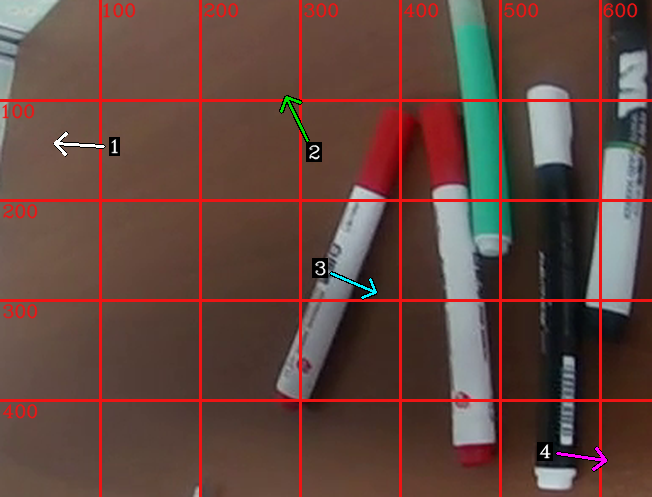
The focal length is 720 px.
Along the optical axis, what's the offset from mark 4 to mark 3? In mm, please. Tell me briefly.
About 91 mm.
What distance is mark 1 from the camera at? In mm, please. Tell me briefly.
That's 617 mm.
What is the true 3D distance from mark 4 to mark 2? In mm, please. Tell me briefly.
That's roughly 251 mm.
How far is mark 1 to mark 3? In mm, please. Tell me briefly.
Looks like 417 mm.
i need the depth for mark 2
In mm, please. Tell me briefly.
Close to 387 mm.
